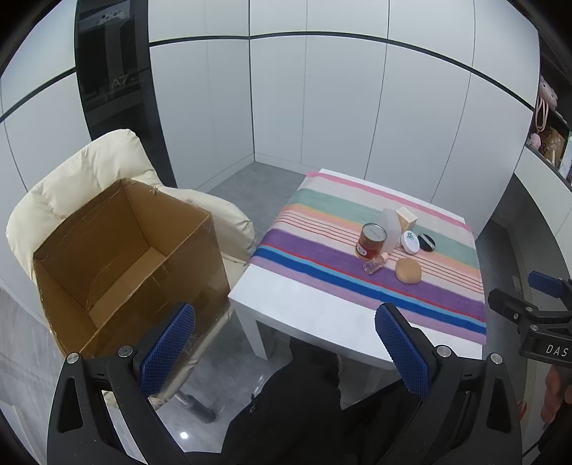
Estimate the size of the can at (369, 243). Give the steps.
Real span ≈ 7.7 cm
Edge pixels: (364, 259), (377, 224)
Span in the image = sqrt((377 - 364)^2 + (259 - 224)^2) = 37 px
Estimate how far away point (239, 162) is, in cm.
155.2
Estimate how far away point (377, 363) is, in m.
0.32
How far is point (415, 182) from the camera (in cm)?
112.5
